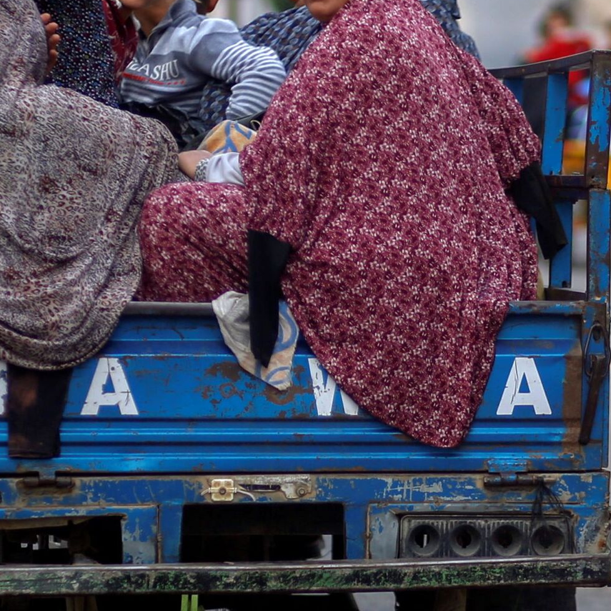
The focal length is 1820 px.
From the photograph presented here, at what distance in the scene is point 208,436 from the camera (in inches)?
146

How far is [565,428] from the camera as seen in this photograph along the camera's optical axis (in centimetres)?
386

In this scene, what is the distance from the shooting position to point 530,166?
4109mm

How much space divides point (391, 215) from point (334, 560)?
73 cm

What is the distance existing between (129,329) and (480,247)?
0.78m

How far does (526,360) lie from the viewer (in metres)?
3.84

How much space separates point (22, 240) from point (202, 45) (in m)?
1.20

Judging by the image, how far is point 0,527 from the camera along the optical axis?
3663 millimetres

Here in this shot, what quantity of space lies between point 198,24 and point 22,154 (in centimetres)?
119

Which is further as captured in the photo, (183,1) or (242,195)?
(183,1)

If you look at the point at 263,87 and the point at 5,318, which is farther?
the point at 263,87

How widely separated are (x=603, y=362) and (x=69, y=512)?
1.16 meters

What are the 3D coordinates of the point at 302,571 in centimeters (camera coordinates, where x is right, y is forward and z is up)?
(-1, 366, -53)

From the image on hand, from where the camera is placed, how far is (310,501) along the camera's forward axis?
3748 mm

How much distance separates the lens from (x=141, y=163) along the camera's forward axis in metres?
3.96

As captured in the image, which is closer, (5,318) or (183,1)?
(5,318)

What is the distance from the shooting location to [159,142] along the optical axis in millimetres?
4056

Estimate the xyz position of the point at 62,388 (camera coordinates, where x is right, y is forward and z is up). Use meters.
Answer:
(-0.49, 3.64, -0.17)

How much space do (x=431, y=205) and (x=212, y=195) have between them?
468mm

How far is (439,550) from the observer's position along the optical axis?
3.80 meters

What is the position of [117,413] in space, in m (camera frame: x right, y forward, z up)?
(-0.38, 3.69, -0.22)
